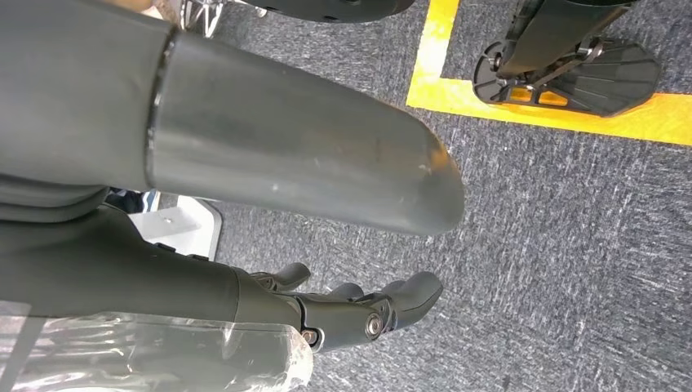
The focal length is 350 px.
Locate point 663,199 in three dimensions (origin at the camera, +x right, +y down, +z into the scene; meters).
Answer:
(0.434, -0.001, 0.474)

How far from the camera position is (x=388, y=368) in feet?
2.51

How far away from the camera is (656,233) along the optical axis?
0.48 meters

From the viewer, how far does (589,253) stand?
1.733ft

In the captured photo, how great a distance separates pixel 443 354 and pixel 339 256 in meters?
0.32

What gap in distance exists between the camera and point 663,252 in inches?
18.66

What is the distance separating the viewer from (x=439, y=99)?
2.261 ft

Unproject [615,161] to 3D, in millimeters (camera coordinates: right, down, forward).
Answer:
(395, -57, 507)

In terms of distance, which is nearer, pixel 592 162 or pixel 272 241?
pixel 592 162

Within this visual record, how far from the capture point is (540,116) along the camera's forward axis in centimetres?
57.1

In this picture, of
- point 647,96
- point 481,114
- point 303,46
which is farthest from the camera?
point 303,46

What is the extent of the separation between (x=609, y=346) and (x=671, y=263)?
0.479 feet

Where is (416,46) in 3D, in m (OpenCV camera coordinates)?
(0.149, -0.318, 0.723)

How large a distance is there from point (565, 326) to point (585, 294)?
0.199 feet

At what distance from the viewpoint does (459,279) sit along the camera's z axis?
0.66 m

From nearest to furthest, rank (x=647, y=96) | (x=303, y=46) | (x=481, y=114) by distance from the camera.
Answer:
(x=647, y=96)
(x=481, y=114)
(x=303, y=46)

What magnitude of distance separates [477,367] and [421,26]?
2.206ft

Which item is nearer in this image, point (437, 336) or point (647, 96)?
point (647, 96)

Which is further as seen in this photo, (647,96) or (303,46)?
(303,46)

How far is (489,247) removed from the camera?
62.5cm

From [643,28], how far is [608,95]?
0.326 feet

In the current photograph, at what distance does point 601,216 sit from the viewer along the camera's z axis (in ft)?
1.70

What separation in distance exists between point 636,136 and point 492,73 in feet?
0.76
